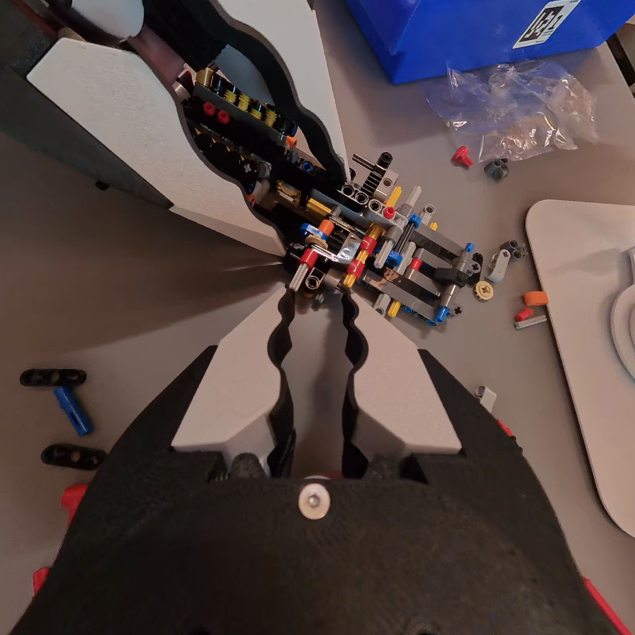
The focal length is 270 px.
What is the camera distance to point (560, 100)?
0.731ft

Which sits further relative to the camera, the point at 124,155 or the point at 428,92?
the point at 428,92

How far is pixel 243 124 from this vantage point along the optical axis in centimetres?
13.7

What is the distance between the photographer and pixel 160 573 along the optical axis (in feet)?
0.135

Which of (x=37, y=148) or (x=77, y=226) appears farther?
(x=77, y=226)

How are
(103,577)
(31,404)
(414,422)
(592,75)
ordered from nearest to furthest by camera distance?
1. (103,577)
2. (414,422)
3. (31,404)
4. (592,75)

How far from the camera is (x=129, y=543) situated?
0.044 meters

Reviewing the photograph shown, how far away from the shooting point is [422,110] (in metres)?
0.210

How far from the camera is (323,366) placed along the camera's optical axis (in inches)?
5.83

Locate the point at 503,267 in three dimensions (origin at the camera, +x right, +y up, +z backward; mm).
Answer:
(124, 33, -178)

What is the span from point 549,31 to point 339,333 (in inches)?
12.41

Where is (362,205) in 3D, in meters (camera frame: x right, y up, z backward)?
(0.024, 0.058, -0.139)

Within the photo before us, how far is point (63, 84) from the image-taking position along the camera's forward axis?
6.6 centimetres

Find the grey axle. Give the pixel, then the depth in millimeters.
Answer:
(302, 271), 135 millimeters

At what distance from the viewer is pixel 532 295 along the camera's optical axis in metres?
0.178

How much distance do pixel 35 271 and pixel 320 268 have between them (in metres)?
0.143

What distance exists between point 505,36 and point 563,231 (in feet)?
0.522

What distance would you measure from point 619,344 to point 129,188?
284 millimetres
